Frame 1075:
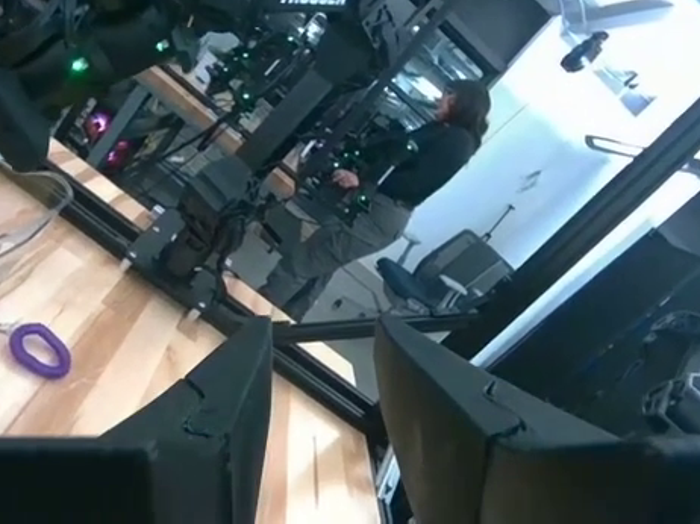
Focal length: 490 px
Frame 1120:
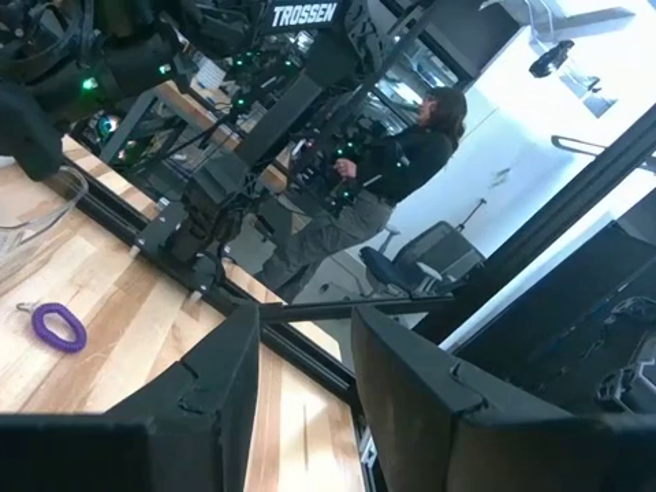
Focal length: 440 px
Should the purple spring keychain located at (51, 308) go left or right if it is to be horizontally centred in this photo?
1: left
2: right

2

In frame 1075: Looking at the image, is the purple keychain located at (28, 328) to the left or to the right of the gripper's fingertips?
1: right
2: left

2

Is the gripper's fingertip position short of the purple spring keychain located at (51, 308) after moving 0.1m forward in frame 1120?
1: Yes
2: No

1

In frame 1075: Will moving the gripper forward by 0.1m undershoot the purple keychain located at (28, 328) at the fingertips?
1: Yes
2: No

1

